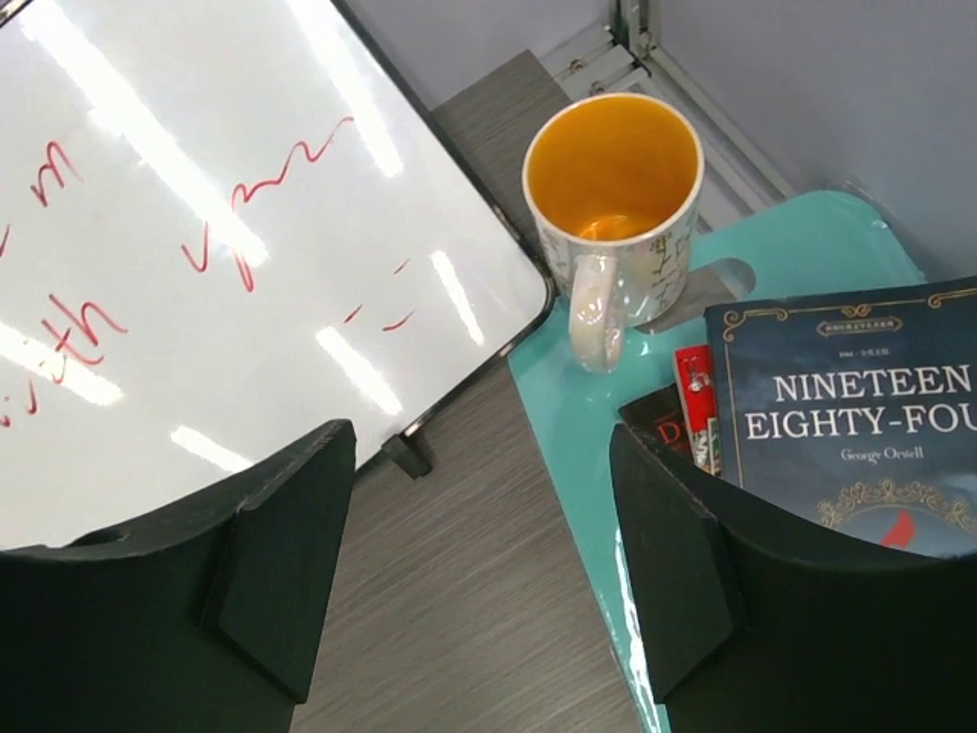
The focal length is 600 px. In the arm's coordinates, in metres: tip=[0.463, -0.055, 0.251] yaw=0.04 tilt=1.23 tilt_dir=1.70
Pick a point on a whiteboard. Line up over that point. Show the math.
Whiteboard: pixel (249, 255)
Spot straight below the gripper: (583, 521)
Gap right in the image ≈ -0.167 m
Gap up in the image ≈ 0.138 m
Image right, in the arm's axes = (cos(yaw), sin(yaw)) = (cos(0.04), sin(0.04)) = (0.999, 0.040)
Image up, in the arm's axes = (-sin(yaw), cos(yaw)) = (-0.040, 0.999)
Move = gap right · image right + gap up · image up = -0.167 · (0.999, 0.040) + 0.138 · (-0.040, 0.999) = (-0.172, 0.131) m
Goal = tip + move = (0.463, -0.055) + (-0.172, 0.131) = (0.291, 0.076) m
Length of the move = √((-0.172)² + 0.131²) = 0.216 m
Lined up before moving (within 0.02 m)? 0.216 ≥ 0.02, so no
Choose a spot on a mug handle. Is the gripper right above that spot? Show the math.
Mug handle: pixel (596, 298)
Spot straight below the gripper: (583, 521)
Gap right in the image ≈ 0.023 m
Gap up in the image ≈ 0.095 m
Image right, in the arm's axes = (cos(yaw), sin(yaw)) = (cos(0.04), sin(0.04)) = (0.999, 0.040)
Image up, in the arm's axes = (-sin(yaw), cos(yaw)) = (-0.040, 0.999)
Move = gap right · image right + gap up · image up = 0.023 · (0.999, 0.040) + 0.095 · (-0.040, 0.999) = (0.019, 0.096) m
Goal = tip + move = (0.463, -0.055) + (0.019, 0.096) = (0.482, 0.041) m
Length of the move = √(0.019² + 0.096²) = 0.098 m
Lined up (within 0.02 m)? 0.098 ≥ 0.02, so no
